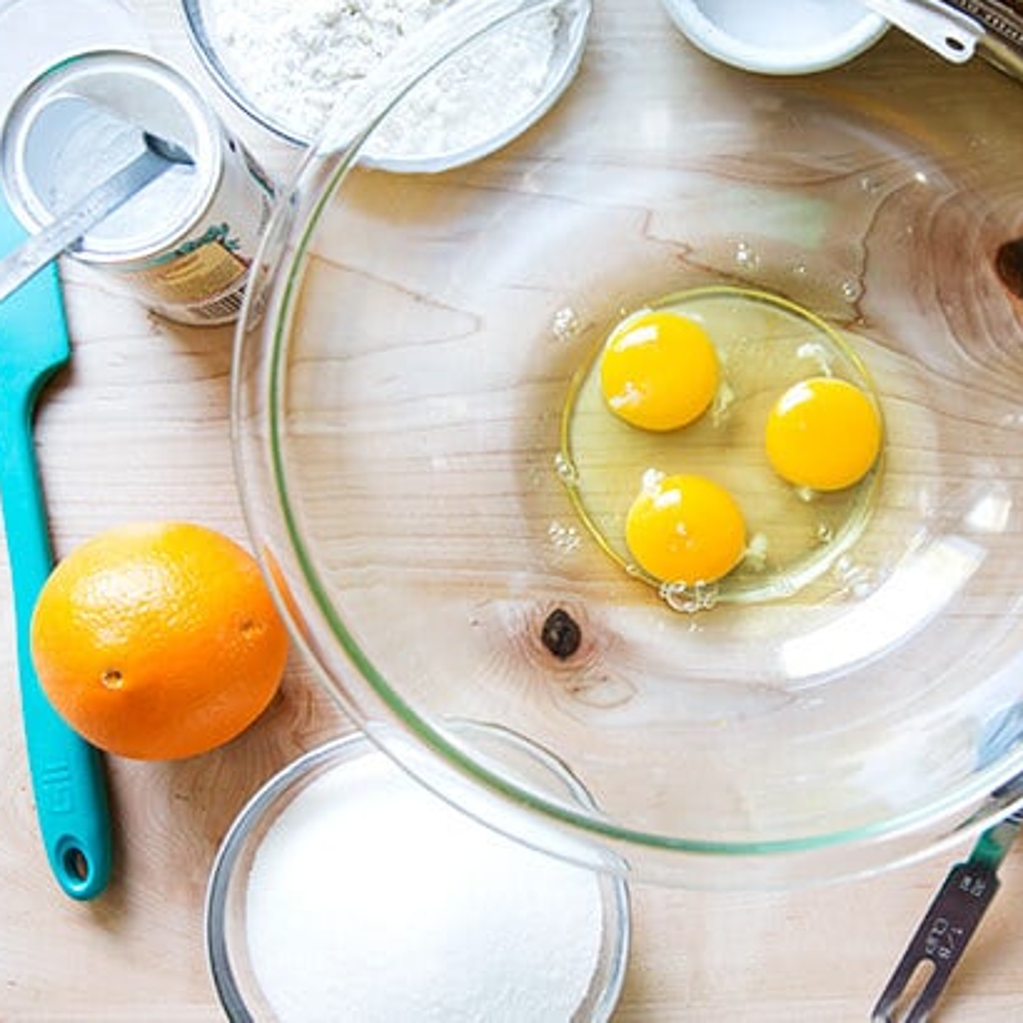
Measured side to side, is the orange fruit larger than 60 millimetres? yes
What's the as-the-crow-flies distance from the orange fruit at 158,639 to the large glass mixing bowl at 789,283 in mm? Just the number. 237
